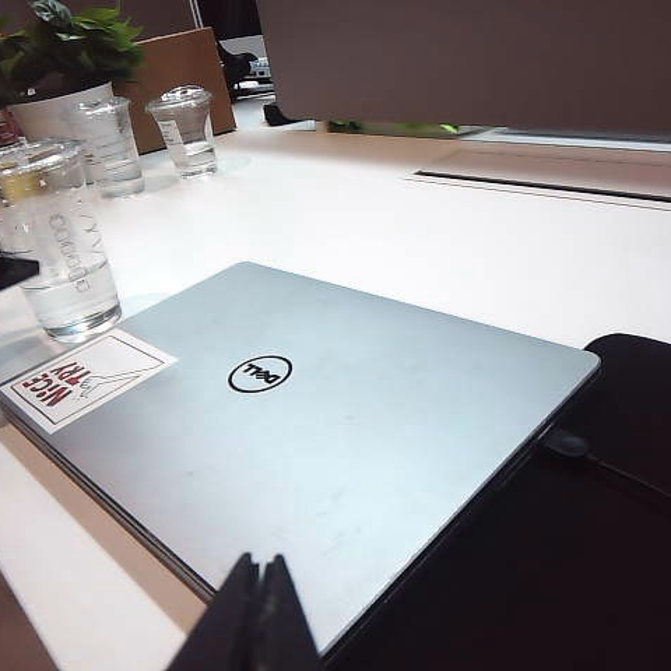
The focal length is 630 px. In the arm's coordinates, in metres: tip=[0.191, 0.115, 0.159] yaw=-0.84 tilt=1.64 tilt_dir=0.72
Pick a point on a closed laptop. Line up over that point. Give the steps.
Closed laptop: at (316, 432)
Where the gripper would land: below the image
Error right in the image ≈ -0.016 m
Error up in the image ≈ 0.201 m
Image right, in the arm's axes = (cos(yaw), sin(yaw)) = (cos(-0.84), sin(-0.84)) = (0.667, -0.745)
Image up, in the arm's axes = (-sin(yaw), cos(yaw)) = (0.745, 0.667)
Move = error right · image right + error up · image up = -0.016 · (0.667, -0.745) + 0.201 · (0.745, 0.667) = (0.139, 0.146) m
Goal = tip + move = (0.191, 0.115) + (0.139, 0.146) = (0.330, 0.261) m
Length of the move = √(0.139² + 0.146²) = 0.202 m
Lined up to begin with (within 0.02 m)? 0.202 ≥ 0.02, so no
